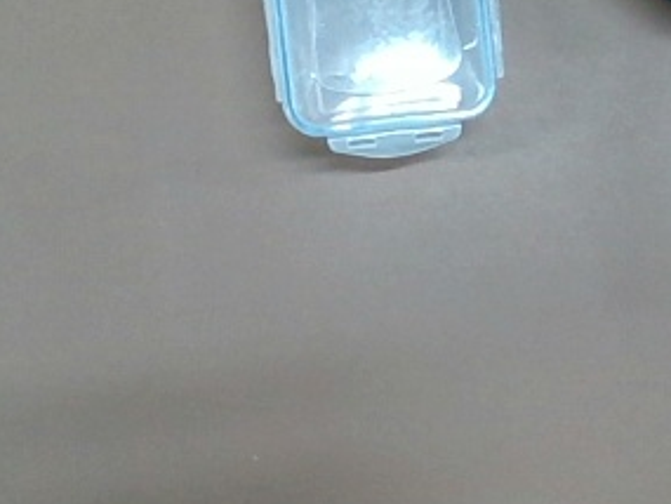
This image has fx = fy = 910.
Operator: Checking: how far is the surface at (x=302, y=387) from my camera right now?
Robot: Approximately 62.8 centimeters.
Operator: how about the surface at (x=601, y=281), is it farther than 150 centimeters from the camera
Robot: no
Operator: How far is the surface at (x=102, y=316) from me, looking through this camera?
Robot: Somewhere near 63.5 centimeters.
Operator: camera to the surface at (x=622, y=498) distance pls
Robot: 61.6 centimeters or so.
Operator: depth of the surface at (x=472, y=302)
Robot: It's 62.2 centimeters away.
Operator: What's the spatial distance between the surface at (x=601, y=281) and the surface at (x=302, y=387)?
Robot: Roughly 21.9 centimeters in a straight line.
